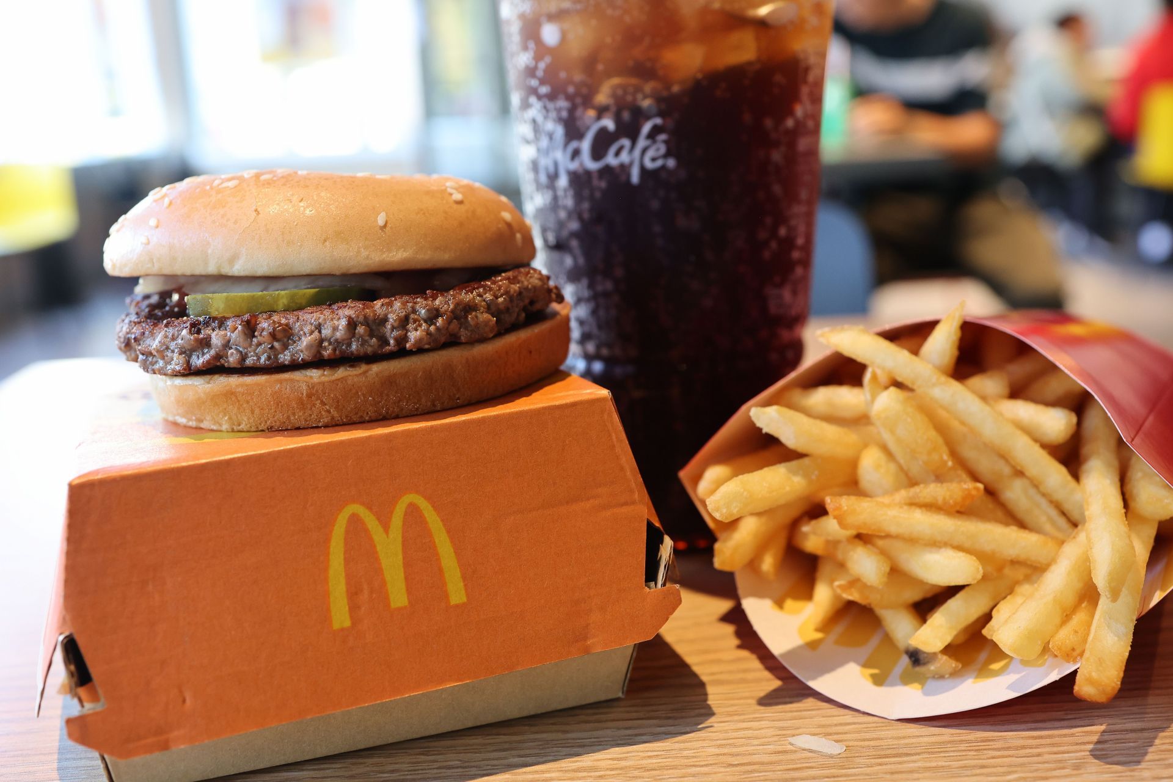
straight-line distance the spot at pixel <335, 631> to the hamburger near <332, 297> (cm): 7.5
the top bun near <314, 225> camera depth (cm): 29.7
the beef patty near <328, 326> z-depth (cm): 29.4
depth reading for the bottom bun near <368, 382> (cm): 29.8
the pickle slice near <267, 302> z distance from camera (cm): 30.2
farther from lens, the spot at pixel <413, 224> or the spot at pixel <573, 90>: spot at pixel <573, 90>
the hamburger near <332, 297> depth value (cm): 30.6
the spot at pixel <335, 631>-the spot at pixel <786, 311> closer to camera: spot at pixel <335, 631>
